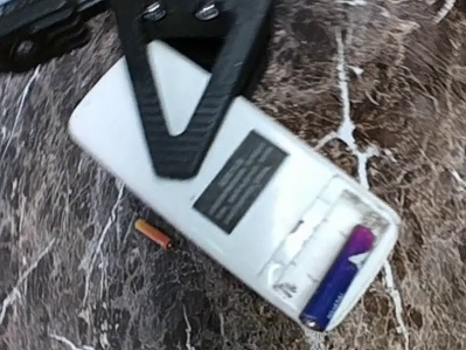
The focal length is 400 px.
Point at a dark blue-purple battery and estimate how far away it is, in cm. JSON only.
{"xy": [315, 316], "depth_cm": 12.8}
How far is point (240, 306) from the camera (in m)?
0.31
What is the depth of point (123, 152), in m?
0.14
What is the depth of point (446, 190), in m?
0.27
